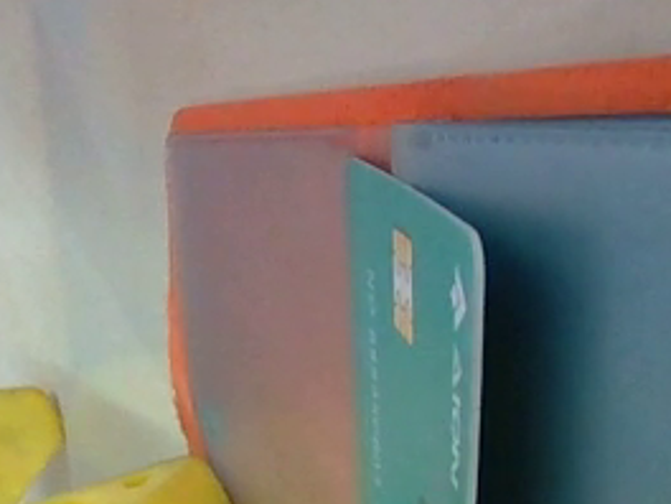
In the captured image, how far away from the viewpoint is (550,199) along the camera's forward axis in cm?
8.6

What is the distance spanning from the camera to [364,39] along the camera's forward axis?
125mm

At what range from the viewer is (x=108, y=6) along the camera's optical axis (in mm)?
192

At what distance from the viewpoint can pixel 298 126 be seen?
0.14 metres

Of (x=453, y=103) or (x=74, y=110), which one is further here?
(x=74, y=110)

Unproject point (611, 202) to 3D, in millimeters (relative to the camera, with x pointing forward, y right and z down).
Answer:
(79, 22, -4)

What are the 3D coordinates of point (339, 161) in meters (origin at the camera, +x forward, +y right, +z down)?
(0.122, 0.001, -0.011)

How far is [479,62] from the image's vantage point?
108mm

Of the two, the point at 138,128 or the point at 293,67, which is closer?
the point at 293,67

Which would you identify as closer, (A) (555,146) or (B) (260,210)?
(A) (555,146)

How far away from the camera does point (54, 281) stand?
0.24 m

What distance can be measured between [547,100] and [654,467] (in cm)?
3.8

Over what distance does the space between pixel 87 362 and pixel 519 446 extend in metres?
0.15

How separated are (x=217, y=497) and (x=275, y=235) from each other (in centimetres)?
5.2

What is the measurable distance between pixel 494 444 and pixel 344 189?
0.123 feet

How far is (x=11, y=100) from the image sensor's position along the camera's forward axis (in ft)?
0.82

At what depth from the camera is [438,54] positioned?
4.46 inches
